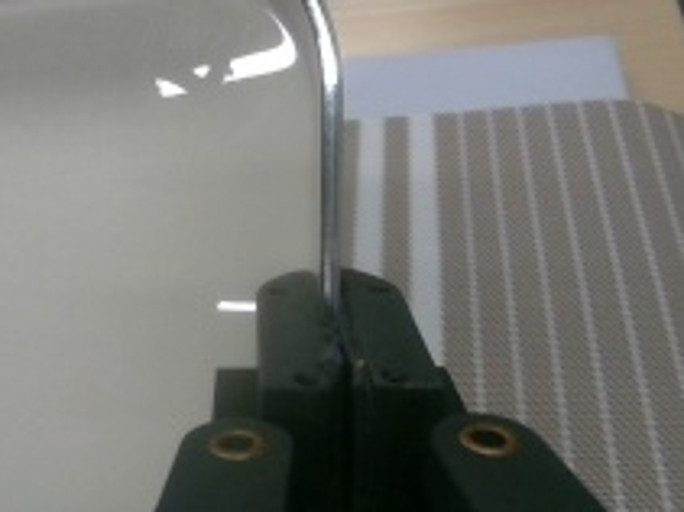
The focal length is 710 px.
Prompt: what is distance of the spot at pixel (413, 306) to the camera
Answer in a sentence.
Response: It's roughly 0.273 m from the lens.

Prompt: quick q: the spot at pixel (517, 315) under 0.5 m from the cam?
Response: Yes

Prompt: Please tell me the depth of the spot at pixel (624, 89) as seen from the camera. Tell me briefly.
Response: 0.333 m, roughly.

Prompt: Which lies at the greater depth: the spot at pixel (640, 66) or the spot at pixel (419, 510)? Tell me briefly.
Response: the spot at pixel (640, 66)

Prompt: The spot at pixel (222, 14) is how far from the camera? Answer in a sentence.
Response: The camera is 0.145 m from the spot at pixel (222, 14).

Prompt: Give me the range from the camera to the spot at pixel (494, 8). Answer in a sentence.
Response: I'd say 0.419 m.

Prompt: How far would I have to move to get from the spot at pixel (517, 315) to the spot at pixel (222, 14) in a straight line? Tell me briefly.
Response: Looks like 0.165 m.

